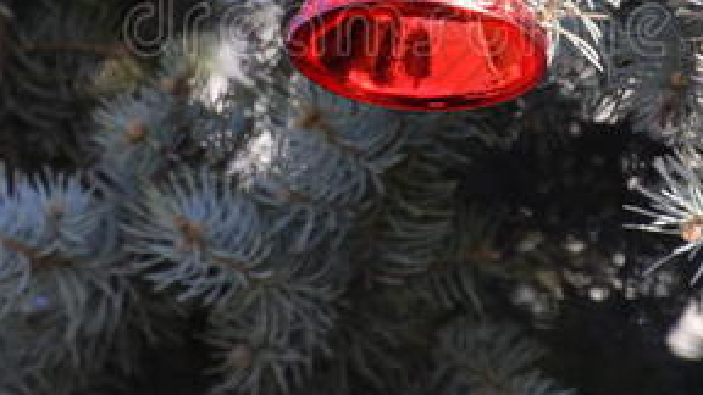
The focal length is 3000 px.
Q: How far away from the viewer does the bell's rim sit in centimetres?
A: 95.4 cm
